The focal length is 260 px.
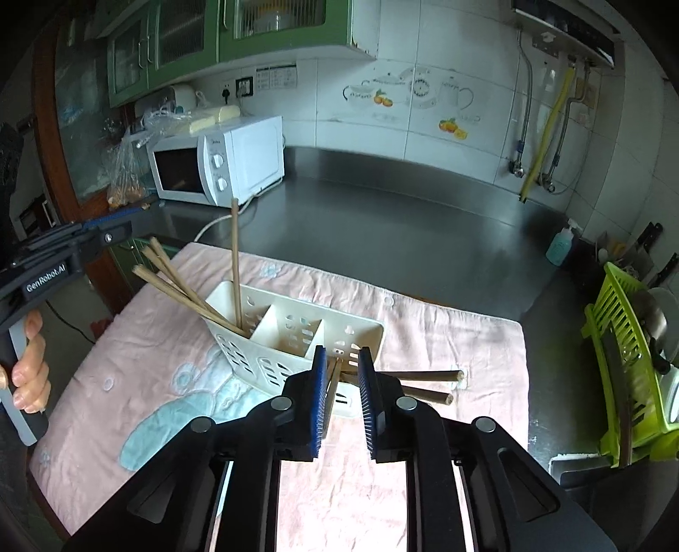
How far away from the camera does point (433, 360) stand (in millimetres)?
387

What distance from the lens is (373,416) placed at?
7.6 cm

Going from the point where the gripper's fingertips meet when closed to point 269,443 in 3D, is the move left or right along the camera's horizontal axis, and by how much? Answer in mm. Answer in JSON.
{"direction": "left", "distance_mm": 20}

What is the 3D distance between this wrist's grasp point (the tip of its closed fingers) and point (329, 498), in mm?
241

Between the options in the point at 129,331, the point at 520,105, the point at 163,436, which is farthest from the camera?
the point at 520,105

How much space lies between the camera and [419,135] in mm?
737

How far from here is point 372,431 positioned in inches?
2.91

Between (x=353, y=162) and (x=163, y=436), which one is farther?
(x=353, y=162)

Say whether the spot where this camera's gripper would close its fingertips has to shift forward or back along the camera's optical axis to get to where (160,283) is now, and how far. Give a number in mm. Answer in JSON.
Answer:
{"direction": "forward", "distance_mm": 67}

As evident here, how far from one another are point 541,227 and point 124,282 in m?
1.935

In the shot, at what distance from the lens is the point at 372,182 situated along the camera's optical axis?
2.908 ft

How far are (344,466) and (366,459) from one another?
29 millimetres

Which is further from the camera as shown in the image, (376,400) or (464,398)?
(464,398)

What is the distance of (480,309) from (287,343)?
39.7cm

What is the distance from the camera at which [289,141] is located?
0.887 m

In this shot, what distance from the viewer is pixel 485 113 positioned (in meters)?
0.596

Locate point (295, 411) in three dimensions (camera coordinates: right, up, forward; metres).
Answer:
(-0.014, -0.040, 0.078)

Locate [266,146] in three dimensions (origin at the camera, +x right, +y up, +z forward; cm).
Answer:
(-23.8, 47.1, 74.8)

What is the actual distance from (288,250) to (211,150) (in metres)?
0.386

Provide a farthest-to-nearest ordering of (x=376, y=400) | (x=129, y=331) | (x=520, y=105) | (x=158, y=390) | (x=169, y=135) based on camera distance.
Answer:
(x=169, y=135), (x=520, y=105), (x=129, y=331), (x=158, y=390), (x=376, y=400)

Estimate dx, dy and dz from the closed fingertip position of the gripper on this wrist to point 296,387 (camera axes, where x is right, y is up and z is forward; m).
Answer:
(-0.017, 0.000, -0.038)

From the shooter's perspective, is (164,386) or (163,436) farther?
(164,386)

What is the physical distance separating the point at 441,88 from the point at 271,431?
92.5cm

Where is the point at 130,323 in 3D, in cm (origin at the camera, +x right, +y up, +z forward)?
(-41.7, -7.0, 39.9)

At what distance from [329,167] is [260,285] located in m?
0.613

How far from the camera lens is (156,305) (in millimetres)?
440

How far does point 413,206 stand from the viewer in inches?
31.85
